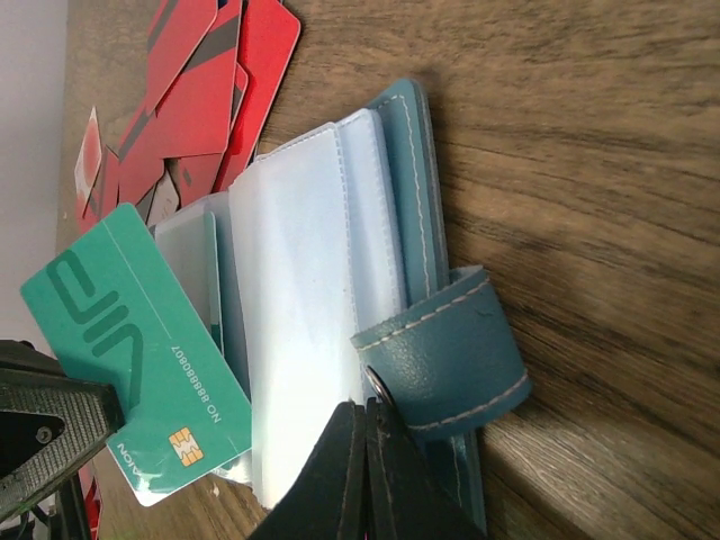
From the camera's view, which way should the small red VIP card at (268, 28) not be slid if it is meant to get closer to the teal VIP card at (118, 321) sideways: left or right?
right
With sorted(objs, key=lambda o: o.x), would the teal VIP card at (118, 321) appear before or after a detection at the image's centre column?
before
